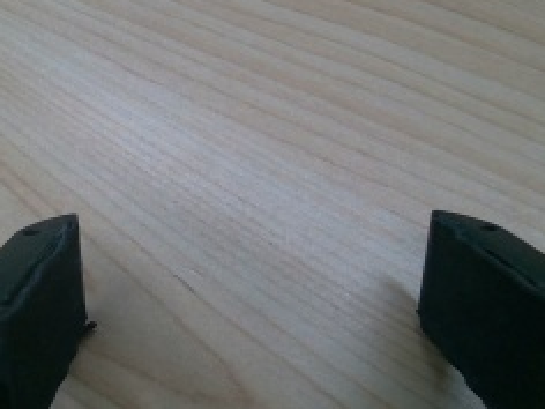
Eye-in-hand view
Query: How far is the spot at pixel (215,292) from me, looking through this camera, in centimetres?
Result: Approx. 11.1 centimetres
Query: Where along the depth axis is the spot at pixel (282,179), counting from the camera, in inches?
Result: Approx. 5.0 inches
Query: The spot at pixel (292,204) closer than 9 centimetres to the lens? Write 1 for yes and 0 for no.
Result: 0
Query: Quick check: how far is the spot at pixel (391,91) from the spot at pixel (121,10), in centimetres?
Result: Approx. 8.4 centimetres
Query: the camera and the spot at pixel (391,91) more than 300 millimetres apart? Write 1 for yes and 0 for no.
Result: 0
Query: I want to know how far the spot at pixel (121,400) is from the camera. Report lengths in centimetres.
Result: Approx. 9.8 centimetres
